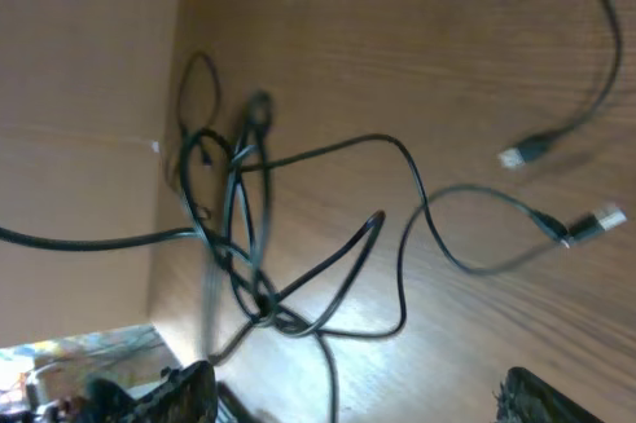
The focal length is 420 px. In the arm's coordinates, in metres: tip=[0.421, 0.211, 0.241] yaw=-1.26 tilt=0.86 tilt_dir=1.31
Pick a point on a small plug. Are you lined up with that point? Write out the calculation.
Small plug: at (604, 219)
Where the gripper would land, going straight down: (631, 287)
Gap right in the picture ≈ -0.016 m
Gap up in the picture ≈ 0.044 m
Picture right, in the arm's axes = (cos(yaw), sin(yaw)) = (cos(-1.26), sin(-1.26)) = (0.306, -0.952)
Picture up, in the arm's axes = (-sin(yaw), cos(yaw)) = (0.952, 0.306)
Move = gap right · picture right + gap up · picture up = -0.016 · (0.306, -0.952) + 0.044 · (0.952, 0.306) = (0.037, 0.029) m
Goal = tip + move = (0.421, 0.211) + (0.037, 0.029) = (0.458, 0.240) m
Distance to move = √(0.037² + 0.029²) = 0.047 m
Lined up (within 0.02 m)? 0.047 ≥ 0.02, so no
